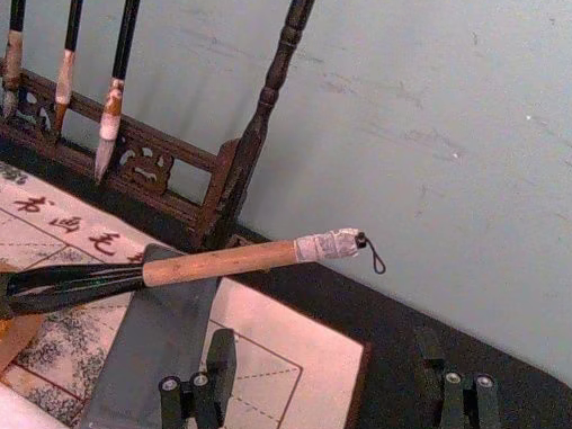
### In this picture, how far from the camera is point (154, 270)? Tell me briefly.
Approximately 0.234m.

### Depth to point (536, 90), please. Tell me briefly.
Close to 0.338m.

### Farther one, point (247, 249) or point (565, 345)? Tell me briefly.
Point (565, 345).

